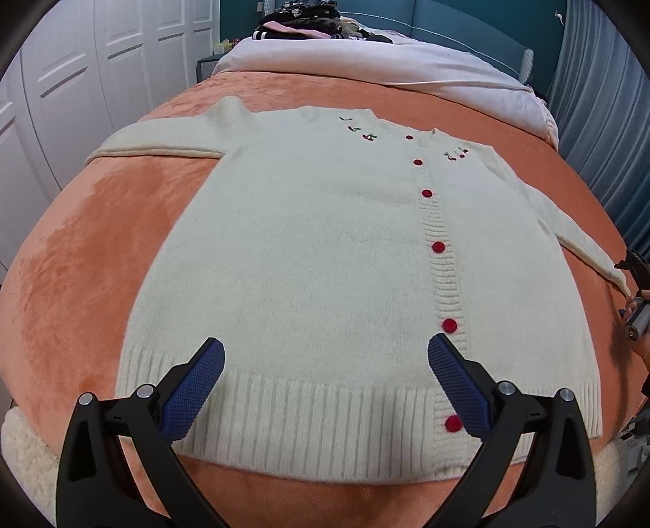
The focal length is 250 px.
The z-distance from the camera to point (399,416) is 135 mm.
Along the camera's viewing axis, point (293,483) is 104 mm out.
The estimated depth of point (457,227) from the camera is 251 mm.
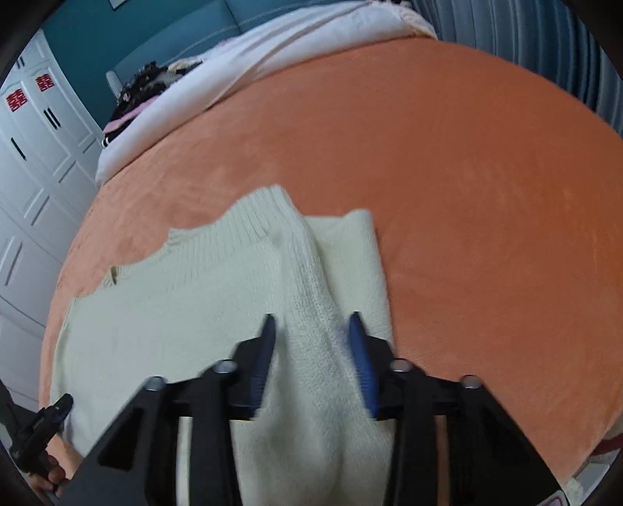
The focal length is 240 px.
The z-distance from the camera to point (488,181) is 165 mm.
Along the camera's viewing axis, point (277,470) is 96 mm out.
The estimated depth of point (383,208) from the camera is 183 mm.
